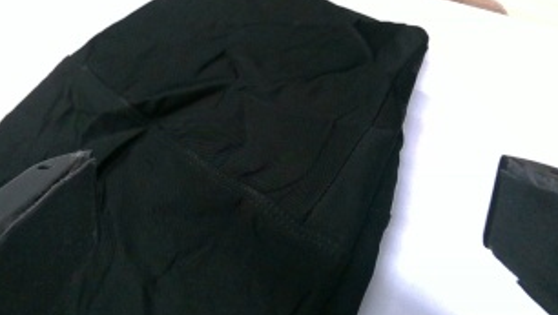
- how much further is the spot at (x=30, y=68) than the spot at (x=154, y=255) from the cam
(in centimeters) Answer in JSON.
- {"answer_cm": 8.2}
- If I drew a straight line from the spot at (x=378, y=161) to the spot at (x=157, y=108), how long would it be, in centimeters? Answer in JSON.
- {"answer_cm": 10.6}
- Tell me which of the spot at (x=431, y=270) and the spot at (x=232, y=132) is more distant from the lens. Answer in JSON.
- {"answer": "spot at (x=232, y=132)"}
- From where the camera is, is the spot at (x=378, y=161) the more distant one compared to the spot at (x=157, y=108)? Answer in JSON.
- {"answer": false}
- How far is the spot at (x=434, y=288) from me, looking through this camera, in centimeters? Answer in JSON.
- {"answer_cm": 14.5}
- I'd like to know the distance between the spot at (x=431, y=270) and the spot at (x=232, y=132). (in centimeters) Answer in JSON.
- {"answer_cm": 9.7}
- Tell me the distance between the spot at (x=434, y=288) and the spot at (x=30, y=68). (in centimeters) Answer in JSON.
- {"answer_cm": 25.6}
